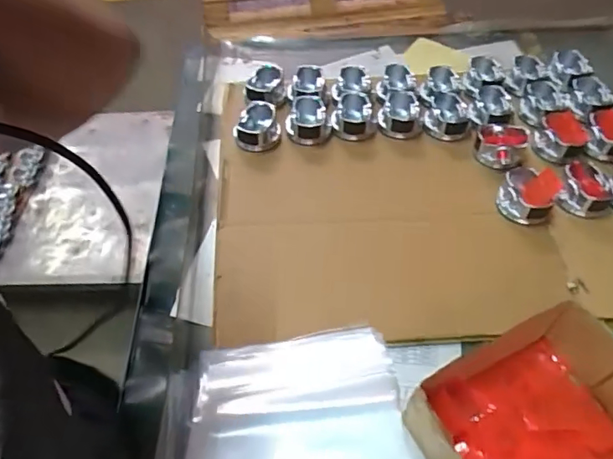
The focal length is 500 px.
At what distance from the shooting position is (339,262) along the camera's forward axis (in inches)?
26.74

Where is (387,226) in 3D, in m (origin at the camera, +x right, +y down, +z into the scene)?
(0.109, -0.005, 0.674)

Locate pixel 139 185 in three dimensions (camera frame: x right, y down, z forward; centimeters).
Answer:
(-57.5, -15.3, 169.6)

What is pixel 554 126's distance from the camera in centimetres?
72.8

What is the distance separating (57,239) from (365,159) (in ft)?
3.716

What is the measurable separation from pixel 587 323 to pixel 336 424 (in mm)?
272

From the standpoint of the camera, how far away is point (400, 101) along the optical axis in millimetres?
798

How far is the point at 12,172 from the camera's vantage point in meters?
1.605

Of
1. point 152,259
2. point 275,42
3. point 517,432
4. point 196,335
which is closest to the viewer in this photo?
point 517,432

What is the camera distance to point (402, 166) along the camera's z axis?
738 millimetres

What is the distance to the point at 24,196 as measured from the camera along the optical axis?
1.581 metres

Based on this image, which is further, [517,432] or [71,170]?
[71,170]

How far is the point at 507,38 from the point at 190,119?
2.034 feet

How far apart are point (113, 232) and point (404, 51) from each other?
1039 mm

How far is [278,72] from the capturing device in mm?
813

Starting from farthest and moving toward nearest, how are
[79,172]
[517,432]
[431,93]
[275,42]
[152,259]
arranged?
[79,172], [275,42], [431,93], [152,259], [517,432]

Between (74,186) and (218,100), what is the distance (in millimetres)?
978

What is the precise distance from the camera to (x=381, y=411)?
1.681ft

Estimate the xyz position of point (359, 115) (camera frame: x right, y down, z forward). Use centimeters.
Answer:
(8.5, -18.3, 79.7)

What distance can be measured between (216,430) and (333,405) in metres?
0.120

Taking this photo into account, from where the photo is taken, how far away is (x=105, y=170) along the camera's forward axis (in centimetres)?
176.7

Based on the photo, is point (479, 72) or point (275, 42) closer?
point (479, 72)

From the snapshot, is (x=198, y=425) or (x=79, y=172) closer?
(x=198, y=425)
